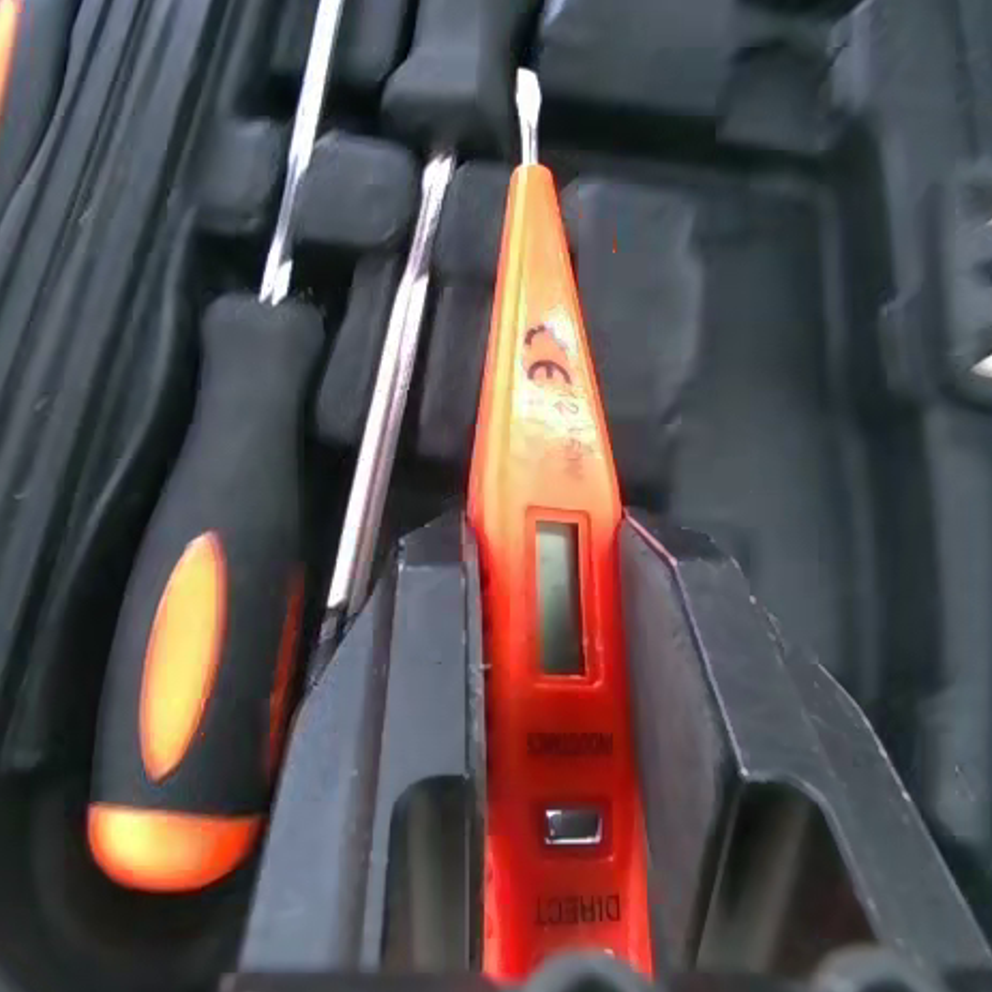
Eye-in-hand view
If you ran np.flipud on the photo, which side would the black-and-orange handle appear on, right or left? Left.
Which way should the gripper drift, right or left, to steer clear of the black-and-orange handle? Right.
